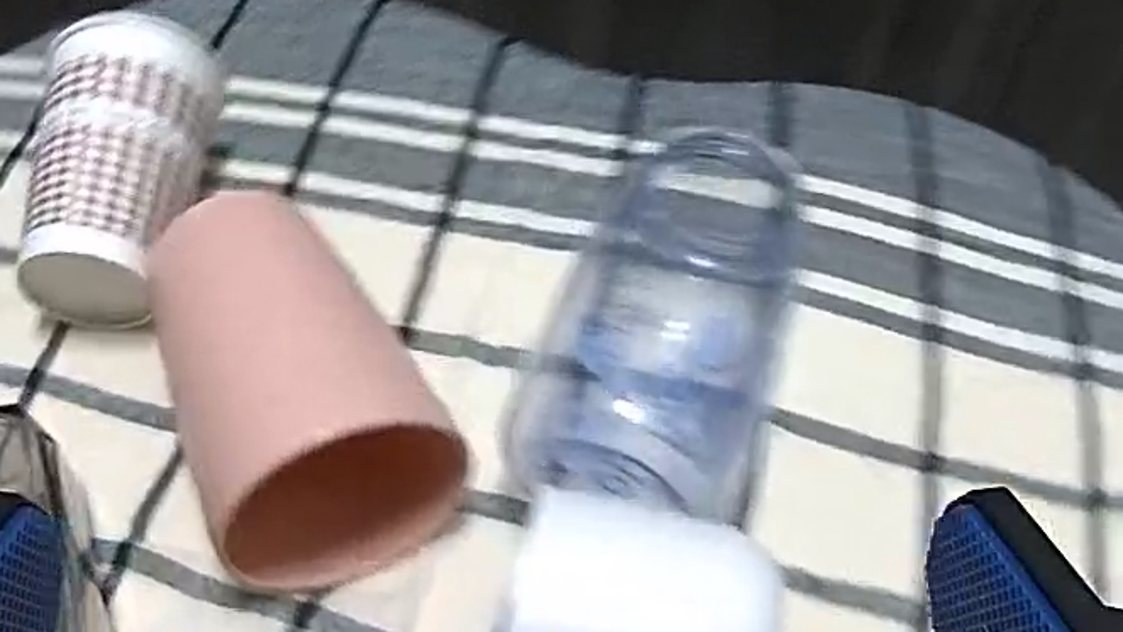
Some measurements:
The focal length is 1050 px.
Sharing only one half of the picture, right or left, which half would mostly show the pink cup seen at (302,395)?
left
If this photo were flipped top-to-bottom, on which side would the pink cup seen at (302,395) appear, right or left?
left
